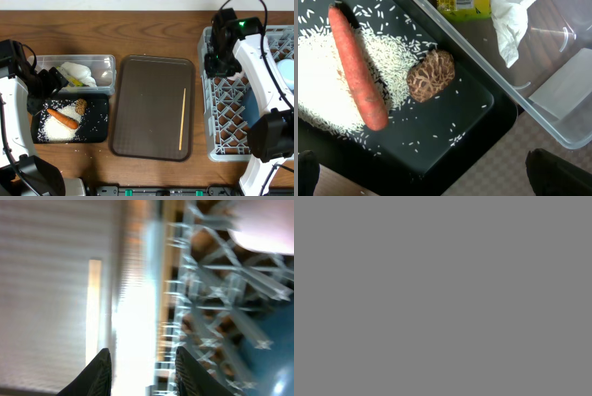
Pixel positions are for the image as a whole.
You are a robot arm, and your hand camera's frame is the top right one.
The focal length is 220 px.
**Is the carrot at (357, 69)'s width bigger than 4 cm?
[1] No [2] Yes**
1

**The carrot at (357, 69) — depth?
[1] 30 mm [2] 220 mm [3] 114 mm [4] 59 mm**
2

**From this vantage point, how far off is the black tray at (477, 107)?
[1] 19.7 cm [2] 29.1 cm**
2

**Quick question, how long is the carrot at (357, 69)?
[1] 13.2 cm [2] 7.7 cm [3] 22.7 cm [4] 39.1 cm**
1

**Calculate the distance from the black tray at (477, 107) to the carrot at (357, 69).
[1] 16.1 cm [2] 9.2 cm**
1

